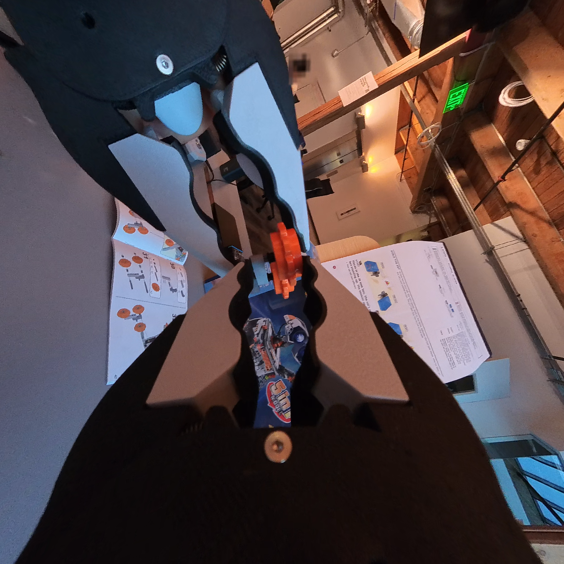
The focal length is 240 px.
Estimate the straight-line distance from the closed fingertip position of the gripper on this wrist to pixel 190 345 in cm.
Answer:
8.7

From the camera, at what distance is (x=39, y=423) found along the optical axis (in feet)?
0.658

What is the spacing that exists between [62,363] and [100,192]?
22.6 cm

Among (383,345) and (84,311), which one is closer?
(383,345)

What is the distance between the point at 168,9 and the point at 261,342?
14.37 inches

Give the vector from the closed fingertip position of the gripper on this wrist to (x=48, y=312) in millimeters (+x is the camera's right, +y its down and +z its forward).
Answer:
(-226, 43, 77)

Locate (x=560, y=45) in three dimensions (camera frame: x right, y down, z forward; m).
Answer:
(2.719, -2.314, 2.312)

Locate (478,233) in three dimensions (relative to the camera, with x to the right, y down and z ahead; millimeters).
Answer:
(3159, -770, 3795)

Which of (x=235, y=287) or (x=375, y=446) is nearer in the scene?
(x=375, y=446)

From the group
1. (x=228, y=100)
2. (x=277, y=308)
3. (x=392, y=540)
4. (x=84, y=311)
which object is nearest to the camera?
(x=392, y=540)

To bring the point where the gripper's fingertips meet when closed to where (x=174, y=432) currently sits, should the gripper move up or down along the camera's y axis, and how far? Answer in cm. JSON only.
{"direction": "down", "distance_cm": 4.9}

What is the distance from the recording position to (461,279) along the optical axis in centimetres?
393.3

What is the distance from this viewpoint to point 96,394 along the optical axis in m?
0.244

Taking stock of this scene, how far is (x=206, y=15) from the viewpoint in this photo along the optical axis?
0.089 meters

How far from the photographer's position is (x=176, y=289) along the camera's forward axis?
1.269 feet

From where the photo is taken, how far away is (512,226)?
12.421 ft

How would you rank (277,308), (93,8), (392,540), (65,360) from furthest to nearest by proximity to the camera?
(277,308) > (65,360) > (93,8) > (392,540)

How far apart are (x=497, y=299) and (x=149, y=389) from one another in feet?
16.338

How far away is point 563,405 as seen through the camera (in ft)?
10.760

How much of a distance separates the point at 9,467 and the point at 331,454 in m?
0.273

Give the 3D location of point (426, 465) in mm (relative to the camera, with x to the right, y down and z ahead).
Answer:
(29, 37, 48)

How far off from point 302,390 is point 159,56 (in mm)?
365

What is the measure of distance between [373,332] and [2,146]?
0.385m

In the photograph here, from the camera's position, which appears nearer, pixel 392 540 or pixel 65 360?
pixel 392 540

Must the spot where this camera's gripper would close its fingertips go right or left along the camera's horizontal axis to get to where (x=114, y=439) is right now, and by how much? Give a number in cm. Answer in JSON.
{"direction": "left", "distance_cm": 3.7}

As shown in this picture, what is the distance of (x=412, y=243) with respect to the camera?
0.512 meters

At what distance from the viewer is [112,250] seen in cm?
31.2
